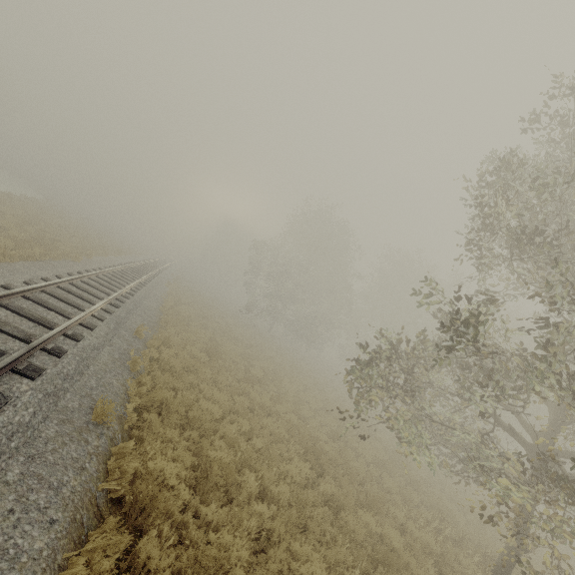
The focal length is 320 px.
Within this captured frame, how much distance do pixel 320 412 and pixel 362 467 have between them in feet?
17.3

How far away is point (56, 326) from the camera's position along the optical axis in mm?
7778

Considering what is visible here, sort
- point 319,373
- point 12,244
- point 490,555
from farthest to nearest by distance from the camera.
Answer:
point 319,373
point 12,244
point 490,555

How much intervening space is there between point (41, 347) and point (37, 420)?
2.17 m

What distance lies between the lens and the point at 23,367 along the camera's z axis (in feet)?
18.3

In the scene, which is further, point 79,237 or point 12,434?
point 79,237

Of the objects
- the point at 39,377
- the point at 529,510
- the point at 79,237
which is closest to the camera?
the point at 39,377

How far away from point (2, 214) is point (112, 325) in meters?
13.7

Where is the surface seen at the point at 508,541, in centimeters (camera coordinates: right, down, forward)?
(490, 564, 749)

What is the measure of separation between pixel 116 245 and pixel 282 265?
19.5 metres

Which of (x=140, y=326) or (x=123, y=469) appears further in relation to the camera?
(x=140, y=326)

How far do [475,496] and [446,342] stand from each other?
18161 millimetres

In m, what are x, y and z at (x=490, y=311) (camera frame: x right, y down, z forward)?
(5.07, 0.60, 8.20)

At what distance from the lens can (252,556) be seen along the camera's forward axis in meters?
5.58

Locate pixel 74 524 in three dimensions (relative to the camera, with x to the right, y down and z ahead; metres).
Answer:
(-2.63, 2.91, 3.96)

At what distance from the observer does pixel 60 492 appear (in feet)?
13.5

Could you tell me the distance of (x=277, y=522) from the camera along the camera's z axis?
5.99 meters

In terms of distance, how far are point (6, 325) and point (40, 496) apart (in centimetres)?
426

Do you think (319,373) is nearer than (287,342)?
Yes

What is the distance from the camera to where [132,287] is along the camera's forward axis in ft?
57.7

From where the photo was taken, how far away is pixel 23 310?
7568 millimetres

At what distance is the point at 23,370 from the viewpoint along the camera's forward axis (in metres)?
5.52

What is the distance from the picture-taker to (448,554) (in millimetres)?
9064
